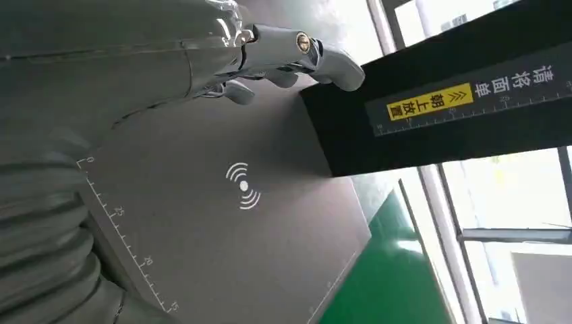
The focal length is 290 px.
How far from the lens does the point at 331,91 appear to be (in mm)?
400

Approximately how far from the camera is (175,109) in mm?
280

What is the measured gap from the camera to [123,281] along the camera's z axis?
0.218 meters
